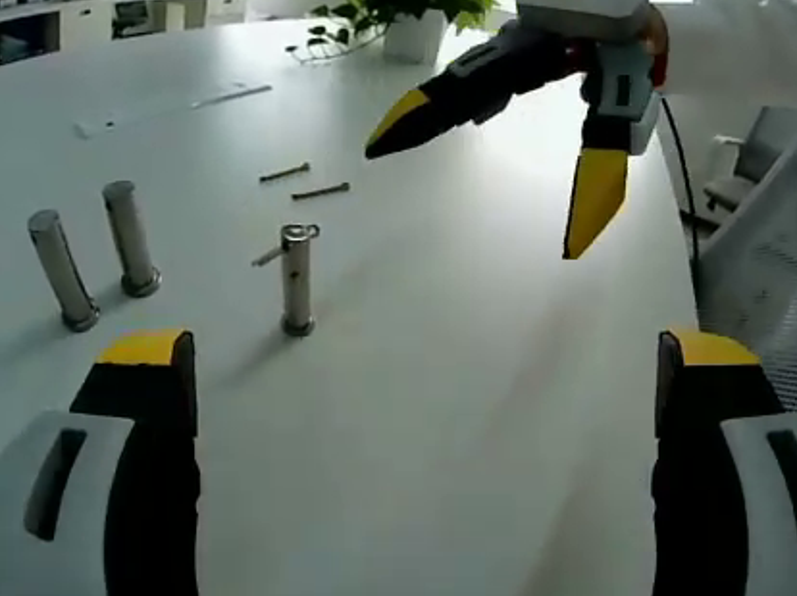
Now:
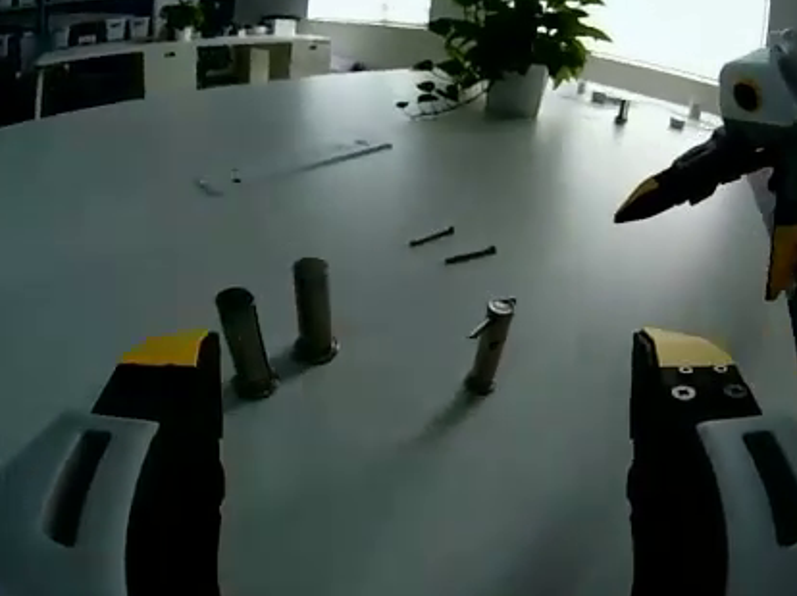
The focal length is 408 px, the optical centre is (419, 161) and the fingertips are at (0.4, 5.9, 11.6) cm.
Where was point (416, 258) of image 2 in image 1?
[264, 194]
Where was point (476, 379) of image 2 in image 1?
[289, 315]
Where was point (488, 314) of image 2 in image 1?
[281, 241]
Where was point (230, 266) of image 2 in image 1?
[72, 200]
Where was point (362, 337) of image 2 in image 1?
[188, 271]
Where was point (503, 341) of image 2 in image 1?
[305, 271]
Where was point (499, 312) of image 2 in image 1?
[292, 238]
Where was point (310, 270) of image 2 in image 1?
[117, 192]
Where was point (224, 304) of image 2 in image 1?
[34, 226]
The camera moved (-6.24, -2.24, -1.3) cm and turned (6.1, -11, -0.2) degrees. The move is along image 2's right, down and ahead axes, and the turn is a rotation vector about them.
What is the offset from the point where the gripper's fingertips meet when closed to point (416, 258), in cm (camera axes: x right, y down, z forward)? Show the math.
Same point in image 1: (264, 194)
Lens distortion: too large to triangulate
Depth by eye ≈ 34.1 cm
Right of the camera ≈ -0.2 cm
Down from the camera ≈ 8.3 cm
Offset = (right, down, depth) - fingertips = (-0.2, 8.3, 34.1) - (0.4, 5.9, 11.6) = (-0.6, 2.4, 22.5) cm
If I closed now, would that point be between the fingertips? no
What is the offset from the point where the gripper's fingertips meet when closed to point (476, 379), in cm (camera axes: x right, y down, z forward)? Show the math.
Same point in image 1: (289, 315)
Lens distortion: too large to triangulate
Depth by eye ≈ 20.7 cm
Right of the camera ≈ 3.3 cm
Down from the camera ≈ 12.4 cm
Offset = (right, down, depth) - fingertips = (3.3, 12.4, 20.7) - (0.4, 5.9, 11.6) = (2.9, 6.5, 9.1) cm
If I closed now, would that point be between the fingertips? no
